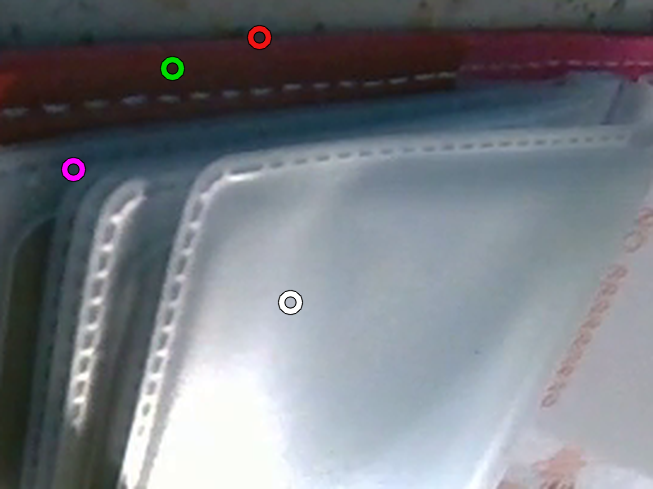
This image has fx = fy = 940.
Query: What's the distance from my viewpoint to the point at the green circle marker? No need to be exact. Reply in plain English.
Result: The camera sees the point at the green circle marker at a depth of 64 mm.
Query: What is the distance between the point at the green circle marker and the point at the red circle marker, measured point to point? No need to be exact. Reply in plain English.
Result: The distance separating the point at the green circle marker and the point at the red circle marker is roughly 10 mm.
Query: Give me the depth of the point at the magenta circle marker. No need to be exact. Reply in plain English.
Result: In this image, the depth of the point at the magenta circle marker is roughly 59 mm.
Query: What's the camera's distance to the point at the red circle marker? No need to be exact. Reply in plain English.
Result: The depth at the point at the red circle marker is 72 mm.
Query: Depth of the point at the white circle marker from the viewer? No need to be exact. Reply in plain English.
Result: The point at the white circle marker lies at roughly 73 mm from the camera.
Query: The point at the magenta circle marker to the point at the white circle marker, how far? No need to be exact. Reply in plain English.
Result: The point at the white circle marker lies at a distance from the point at the magenta circle marker of about 21 mm.
